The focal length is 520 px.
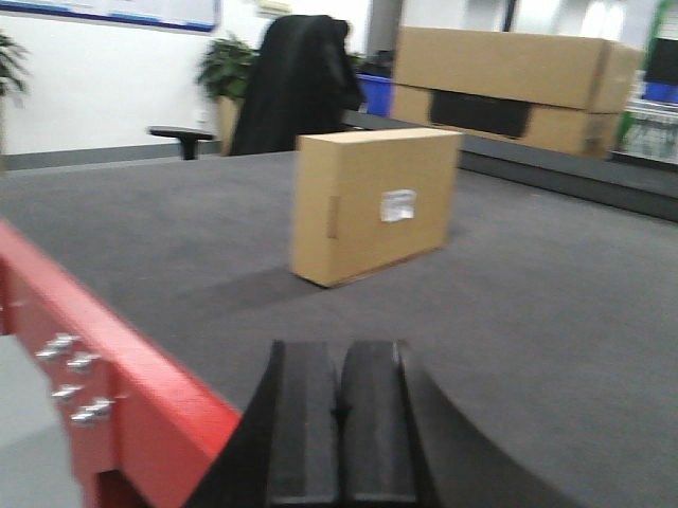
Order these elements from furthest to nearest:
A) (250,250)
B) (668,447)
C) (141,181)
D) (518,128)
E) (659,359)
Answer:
1. (518,128)
2. (141,181)
3. (250,250)
4. (659,359)
5. (668,447)

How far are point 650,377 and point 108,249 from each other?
0.556 metres

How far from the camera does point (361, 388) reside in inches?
4.00

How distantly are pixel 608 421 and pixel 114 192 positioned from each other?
69.9cm

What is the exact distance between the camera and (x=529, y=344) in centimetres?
47.6

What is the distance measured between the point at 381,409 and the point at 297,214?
46.2cm

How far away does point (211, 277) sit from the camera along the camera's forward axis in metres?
0.546

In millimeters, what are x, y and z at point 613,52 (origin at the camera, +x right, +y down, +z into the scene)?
(538, -362, 1030)

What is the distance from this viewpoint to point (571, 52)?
1.038 meters

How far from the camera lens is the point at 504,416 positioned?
377 mm

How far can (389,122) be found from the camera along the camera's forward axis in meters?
1.381

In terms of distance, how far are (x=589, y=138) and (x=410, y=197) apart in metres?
0.713

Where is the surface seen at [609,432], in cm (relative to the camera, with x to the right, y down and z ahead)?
(19.4, 13.9, 37.7)

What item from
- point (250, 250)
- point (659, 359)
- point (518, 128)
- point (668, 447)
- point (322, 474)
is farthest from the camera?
point (518, 128)

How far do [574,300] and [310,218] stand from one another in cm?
30.2

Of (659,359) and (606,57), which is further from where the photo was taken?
(606,57)

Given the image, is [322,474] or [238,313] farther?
[238,313]

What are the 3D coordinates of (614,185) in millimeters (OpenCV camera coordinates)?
(500, -94, 955)

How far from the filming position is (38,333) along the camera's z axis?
52.1cm

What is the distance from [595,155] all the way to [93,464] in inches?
45.22

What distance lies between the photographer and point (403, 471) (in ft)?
0.274

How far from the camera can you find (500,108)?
116.4 cm
